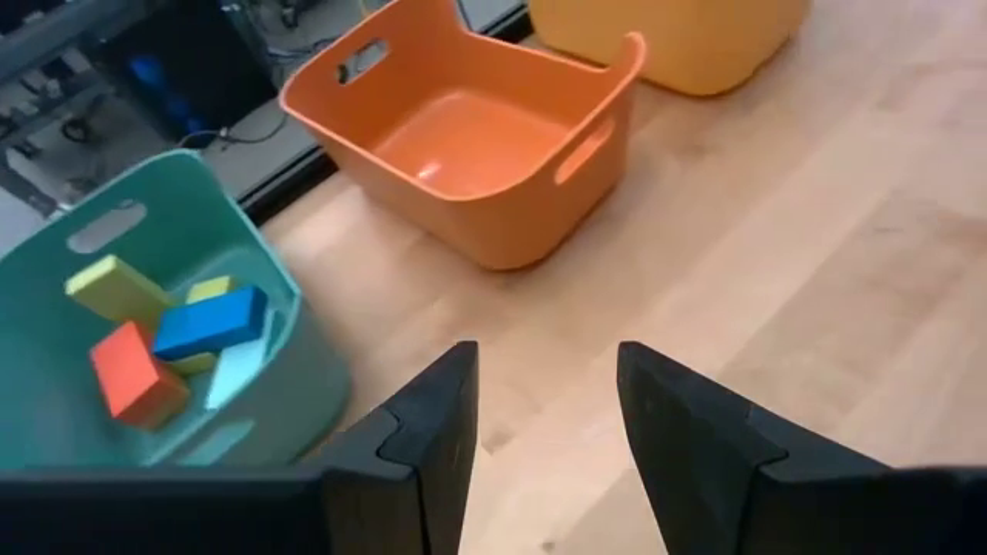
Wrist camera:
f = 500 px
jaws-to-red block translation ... 20 cm left / 9 cm down / 13 cm forward.
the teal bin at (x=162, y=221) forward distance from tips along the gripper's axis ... 22 cm.
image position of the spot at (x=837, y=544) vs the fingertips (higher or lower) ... Lower.
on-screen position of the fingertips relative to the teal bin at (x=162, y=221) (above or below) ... Below.
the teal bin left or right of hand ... Left.
